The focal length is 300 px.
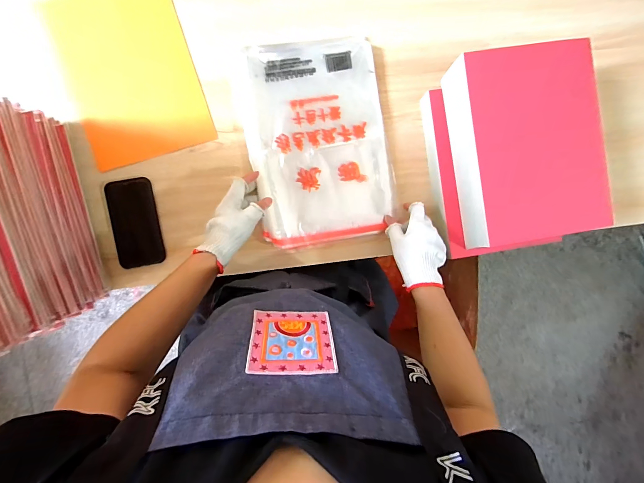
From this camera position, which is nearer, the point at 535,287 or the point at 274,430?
the point at 274,430

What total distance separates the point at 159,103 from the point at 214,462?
57.9 cm

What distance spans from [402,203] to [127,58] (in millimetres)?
531

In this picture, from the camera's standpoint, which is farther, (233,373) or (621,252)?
(621,252)

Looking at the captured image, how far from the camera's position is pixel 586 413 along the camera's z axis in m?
1.536

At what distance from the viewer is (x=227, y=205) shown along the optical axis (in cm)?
45.4

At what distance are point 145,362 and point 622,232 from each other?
2.090 m

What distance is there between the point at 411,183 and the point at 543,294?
4.458 feet

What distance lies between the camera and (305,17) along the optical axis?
569mm

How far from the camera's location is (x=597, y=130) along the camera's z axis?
0.475m

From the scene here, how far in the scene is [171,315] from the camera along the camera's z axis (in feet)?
1.274

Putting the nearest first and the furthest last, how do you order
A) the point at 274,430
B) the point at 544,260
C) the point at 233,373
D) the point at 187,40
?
the point at 274,430
the point at 233,373
the point at 187,40
the point at 544,260

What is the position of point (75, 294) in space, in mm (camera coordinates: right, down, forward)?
(-353, 75, 431)

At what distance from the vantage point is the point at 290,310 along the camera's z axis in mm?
333

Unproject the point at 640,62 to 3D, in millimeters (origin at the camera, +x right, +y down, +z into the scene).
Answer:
(649, -365, 613)

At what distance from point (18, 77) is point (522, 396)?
209.2 cm

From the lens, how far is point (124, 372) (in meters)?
0.345

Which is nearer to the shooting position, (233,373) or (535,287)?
(233,373)

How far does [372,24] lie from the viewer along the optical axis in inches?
23.15

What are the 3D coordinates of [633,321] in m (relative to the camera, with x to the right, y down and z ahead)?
(1.656, 0.426, 1.602)

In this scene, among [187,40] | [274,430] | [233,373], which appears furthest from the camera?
[187,40]

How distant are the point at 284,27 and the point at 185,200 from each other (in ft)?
1.206

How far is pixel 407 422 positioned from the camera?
0.781ft
